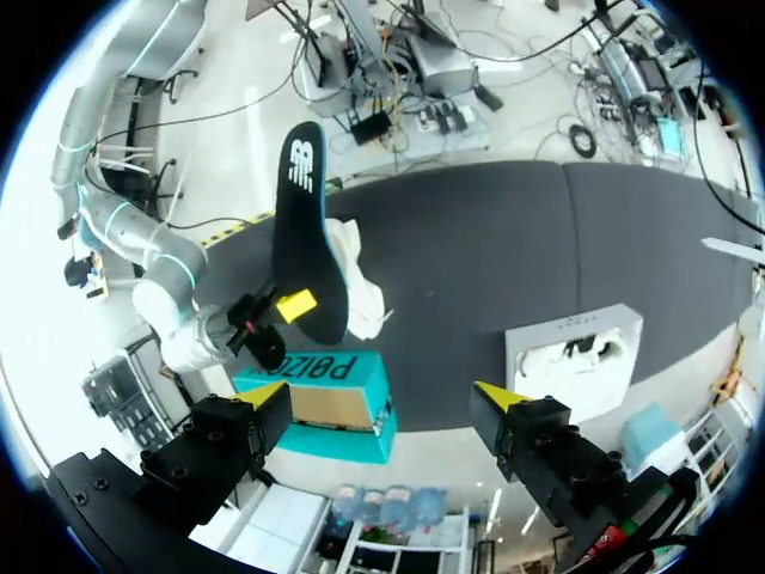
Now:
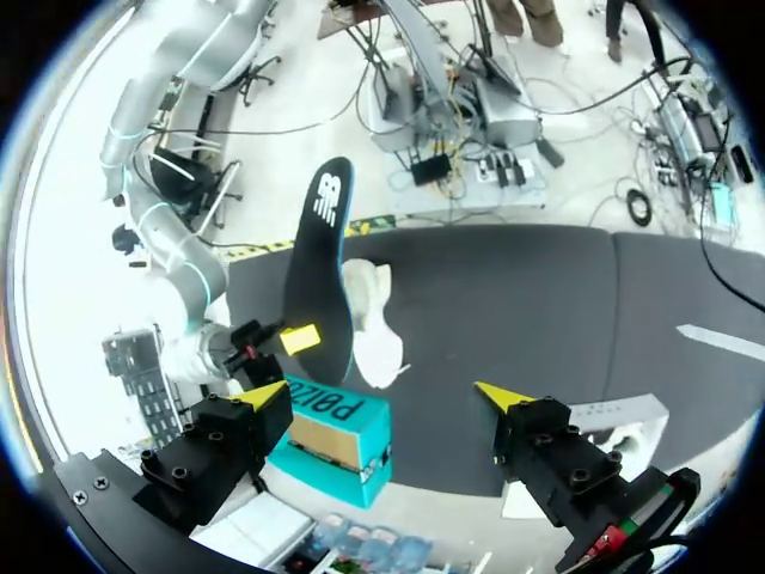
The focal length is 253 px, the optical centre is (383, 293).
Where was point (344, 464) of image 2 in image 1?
[350, 426]
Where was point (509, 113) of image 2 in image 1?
[445, 64]
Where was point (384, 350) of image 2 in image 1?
[366, 301]
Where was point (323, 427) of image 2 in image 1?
[324, 391]
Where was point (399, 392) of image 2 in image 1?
[388, 339]
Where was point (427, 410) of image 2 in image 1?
[417, 351]
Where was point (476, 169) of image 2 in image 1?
[416, 120]
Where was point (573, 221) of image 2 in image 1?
[518, 157]
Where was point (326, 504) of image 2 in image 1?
[338, 475]
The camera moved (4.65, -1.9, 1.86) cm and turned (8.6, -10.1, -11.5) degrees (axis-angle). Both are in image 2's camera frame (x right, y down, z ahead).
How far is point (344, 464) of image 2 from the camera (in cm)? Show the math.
Match in image 1: (350, 426)
Lens distortion: too large to triangulate
Estimated depth ≈ 66.3 cm
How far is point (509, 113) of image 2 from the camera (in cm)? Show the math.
Match in image 1: (445, 64)
Lens distortion: too large to triangulate
Estimated depth ≈ 74.4 cm
